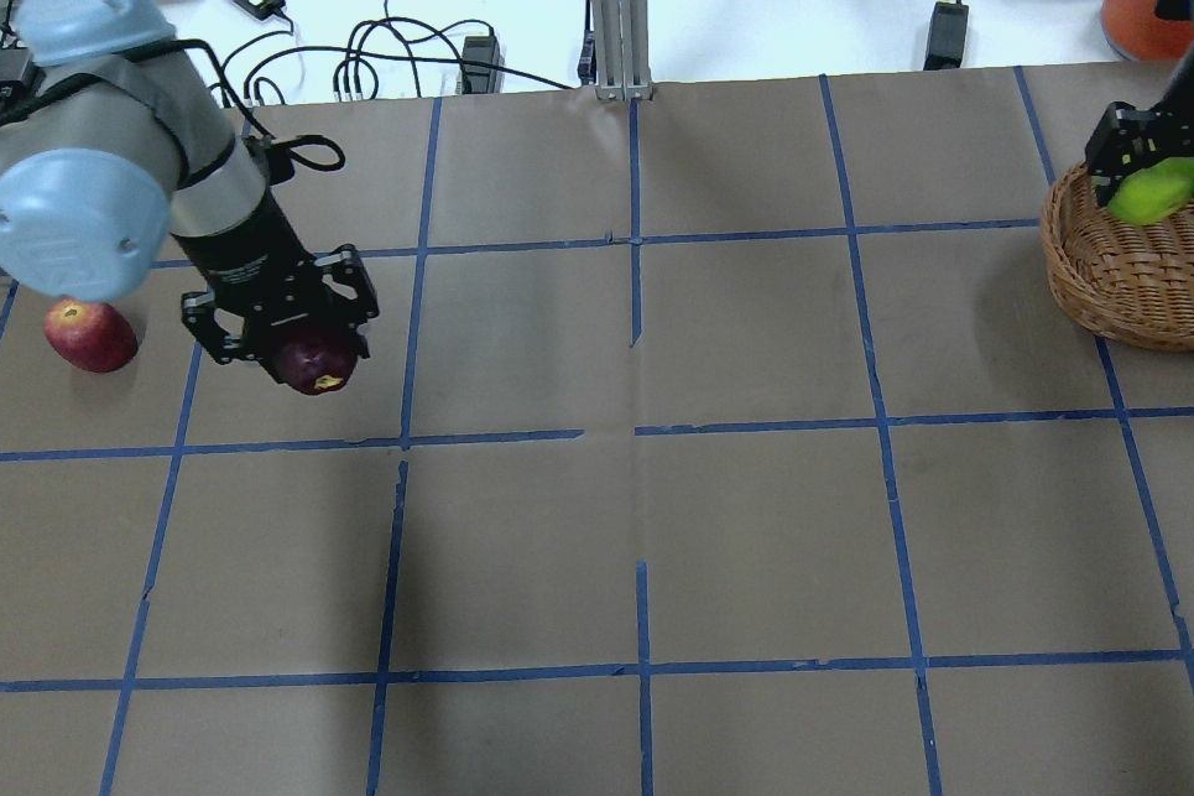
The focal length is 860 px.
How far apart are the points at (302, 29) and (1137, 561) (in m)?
1.27
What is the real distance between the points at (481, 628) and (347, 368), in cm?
26.9
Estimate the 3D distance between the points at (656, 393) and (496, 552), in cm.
23.2
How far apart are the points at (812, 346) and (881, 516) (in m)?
0.20
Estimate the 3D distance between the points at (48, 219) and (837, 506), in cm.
66.6
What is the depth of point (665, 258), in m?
0.97
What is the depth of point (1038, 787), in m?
0.73
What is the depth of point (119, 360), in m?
0.94
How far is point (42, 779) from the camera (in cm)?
77.2
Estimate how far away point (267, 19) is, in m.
1.29
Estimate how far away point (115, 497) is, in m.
0.89
